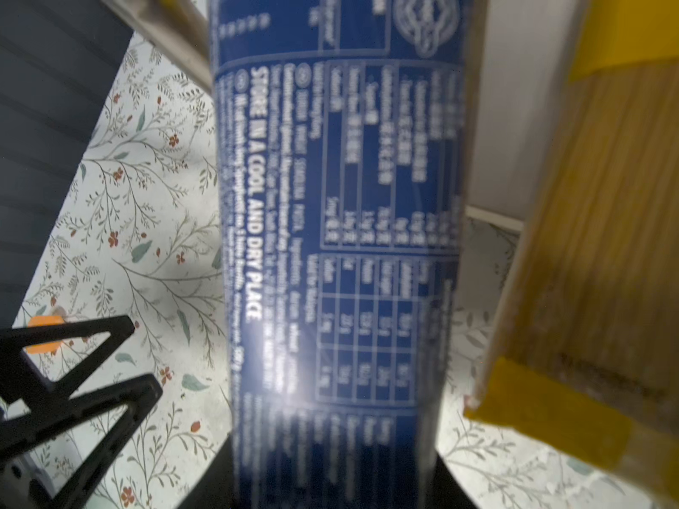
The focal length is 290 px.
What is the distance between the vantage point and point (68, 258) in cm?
34.0

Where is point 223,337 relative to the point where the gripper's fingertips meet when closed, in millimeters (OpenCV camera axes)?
(-97, 19, 152)

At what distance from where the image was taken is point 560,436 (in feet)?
0.306

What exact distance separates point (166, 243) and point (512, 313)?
11.91 inches

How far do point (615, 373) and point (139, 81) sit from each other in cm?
48.3

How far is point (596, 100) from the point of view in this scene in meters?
0.107

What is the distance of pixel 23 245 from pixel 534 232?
591 mm

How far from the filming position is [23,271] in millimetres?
397

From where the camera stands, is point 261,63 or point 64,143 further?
point 64,143

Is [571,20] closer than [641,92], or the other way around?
[641,92]

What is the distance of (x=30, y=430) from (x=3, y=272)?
43.9 cm

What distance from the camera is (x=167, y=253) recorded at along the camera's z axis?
284 mm

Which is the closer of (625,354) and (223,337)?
(625,354)

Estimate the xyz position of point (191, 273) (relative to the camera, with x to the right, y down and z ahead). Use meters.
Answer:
(-0.143, 0.017, 0.270)

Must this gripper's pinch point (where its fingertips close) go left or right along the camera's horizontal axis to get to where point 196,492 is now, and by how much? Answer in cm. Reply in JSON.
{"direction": "left", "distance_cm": 2.3}

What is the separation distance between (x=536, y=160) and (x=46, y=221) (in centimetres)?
58.2

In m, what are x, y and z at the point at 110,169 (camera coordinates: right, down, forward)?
(-0.281, -0.099, 0.338)

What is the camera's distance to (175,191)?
0.295 meters

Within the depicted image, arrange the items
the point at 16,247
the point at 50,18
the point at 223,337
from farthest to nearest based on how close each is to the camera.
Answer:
1. the point at 16,247
2. the point at 50,18
3. the point at 223,337

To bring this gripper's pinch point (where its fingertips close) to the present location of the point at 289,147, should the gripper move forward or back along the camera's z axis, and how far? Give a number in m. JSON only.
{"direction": "back", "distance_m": 0.047}

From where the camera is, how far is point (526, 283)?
0.107 meters

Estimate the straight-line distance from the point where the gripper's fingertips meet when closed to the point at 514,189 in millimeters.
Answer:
118

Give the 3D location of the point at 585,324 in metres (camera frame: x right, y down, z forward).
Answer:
(0.079, 0.021, 0.095)

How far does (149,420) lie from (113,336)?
99 mm

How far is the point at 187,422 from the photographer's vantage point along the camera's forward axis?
0.246m

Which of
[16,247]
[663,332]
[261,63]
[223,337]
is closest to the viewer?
[261,63]

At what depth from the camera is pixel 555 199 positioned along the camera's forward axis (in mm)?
108
